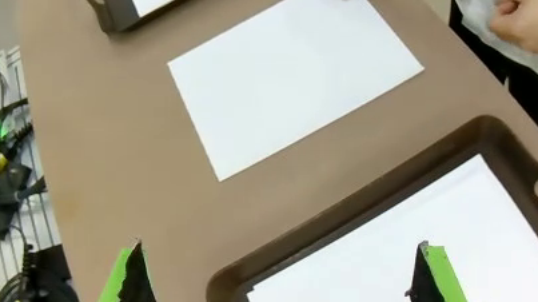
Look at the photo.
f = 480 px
Query: Measured horizontally, which side edge of the photo is a shorter distance from the dark brown handled tray @ (485,136): left or right?
A: right B: left
Result: A: right
Query: To approach the dark brown handled tray @ (485,136), should a gripper at the image's centre head left or right in the picture?
A: right B: left
Result: A: right
